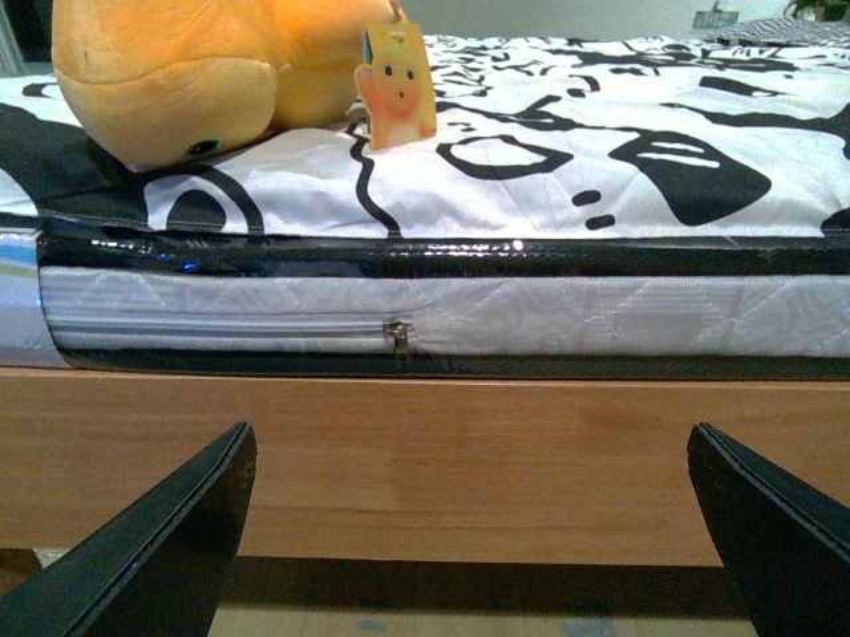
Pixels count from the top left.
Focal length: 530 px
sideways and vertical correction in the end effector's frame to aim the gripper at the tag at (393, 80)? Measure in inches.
left 1.0 inches, up 1.6 inches
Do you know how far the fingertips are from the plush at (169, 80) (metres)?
0.238 metres
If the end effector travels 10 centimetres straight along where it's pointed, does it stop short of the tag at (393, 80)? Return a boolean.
true
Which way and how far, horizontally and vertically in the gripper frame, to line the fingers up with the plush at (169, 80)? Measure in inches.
left 5.1 inches, up 1.8 inches
